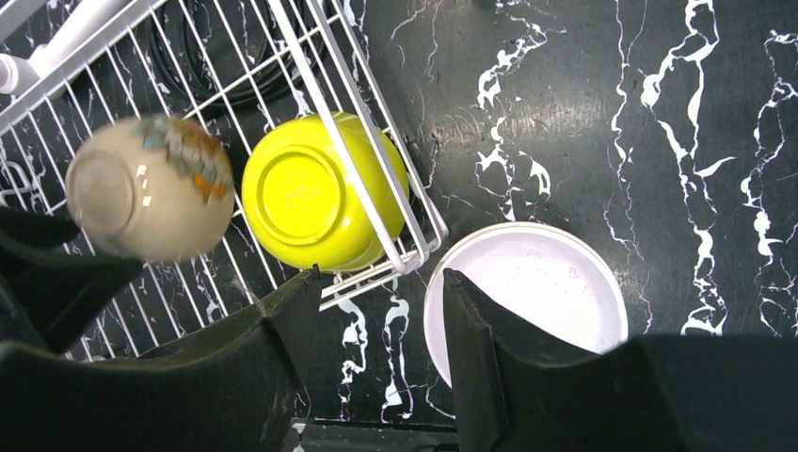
Operator: Select right or left: which way should the white bowl at x=541, y=292 move to be centred horizontally in this photo?
a) left
b) right
Robot: a)
Operator: Picture-wise, does getting the yellow-green bowl at x=306, y=192 to the white bowl at x=541, y=292 require moving it down or up?
a) down
b) up
Robot: a)
Operator: Pretend the robot grabs the yellow-green bowl at x=306, y=192 and brings it to the white bowl at x=541, y=292. Does the gripper carry it left or right in the frame?
a) right
b) left
Robot: a)
Operator: Would moving the gripper ahead by 110 mm leave its fingertips short of the white bowl at x=541, y=292?
a) Yes
b) No
Robot: b)
